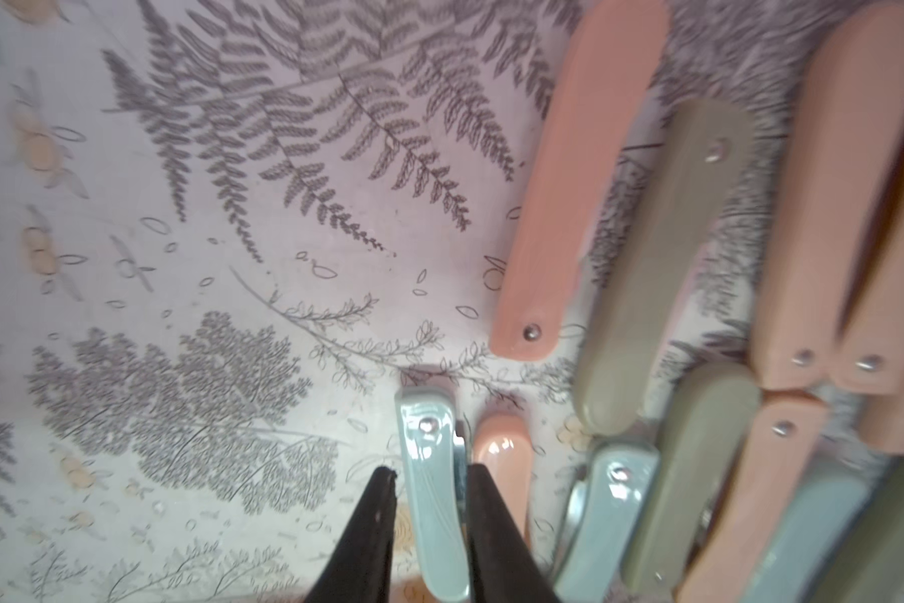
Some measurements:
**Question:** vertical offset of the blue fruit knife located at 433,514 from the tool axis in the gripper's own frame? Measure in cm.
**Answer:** Down: 3.6cm

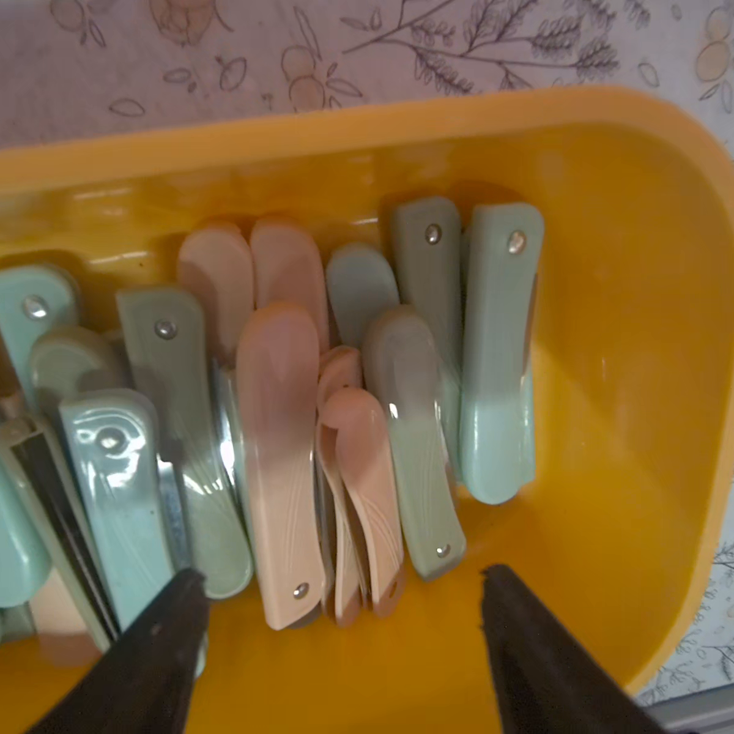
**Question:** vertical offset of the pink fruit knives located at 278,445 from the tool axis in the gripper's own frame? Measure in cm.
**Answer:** Up: 1.2cm

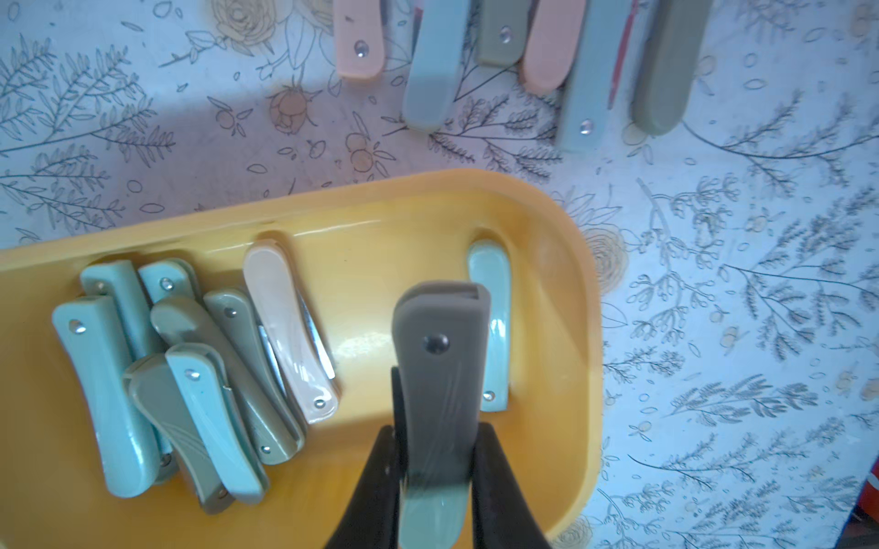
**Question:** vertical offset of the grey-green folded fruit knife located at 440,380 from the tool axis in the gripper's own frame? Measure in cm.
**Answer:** Up: 3.1cm

